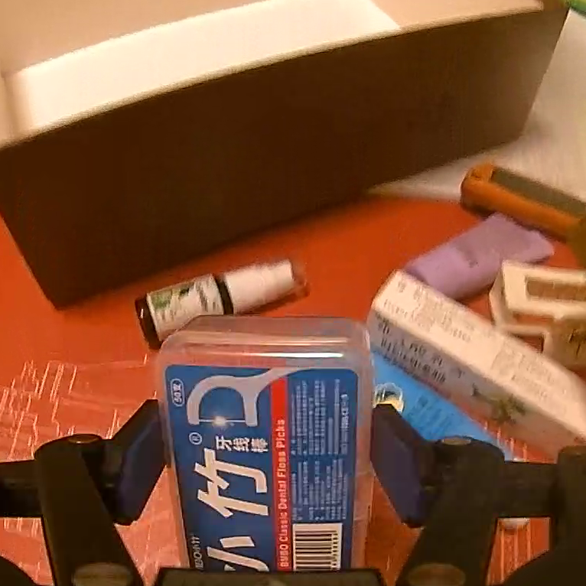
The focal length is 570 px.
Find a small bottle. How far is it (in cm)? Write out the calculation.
Location: (223, 292)
Edge pixels: (140, 326), (295, 267)
Apparent size = √((295 - 140)² + (326 - 267)²) = 166 px
True size ≈ 8.7 cm
Distance = focal length · true size / apparent size = 570 · 8.7 / 166 = 29.9 cm
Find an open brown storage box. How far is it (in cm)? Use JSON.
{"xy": [209, 157], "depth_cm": 26.5}
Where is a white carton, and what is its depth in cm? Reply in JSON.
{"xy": [483, 362], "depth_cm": 24.6}
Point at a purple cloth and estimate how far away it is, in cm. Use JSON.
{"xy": [476, 253], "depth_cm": 30.0}
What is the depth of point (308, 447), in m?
0.130
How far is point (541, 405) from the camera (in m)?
0.233
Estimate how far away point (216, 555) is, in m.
0.136
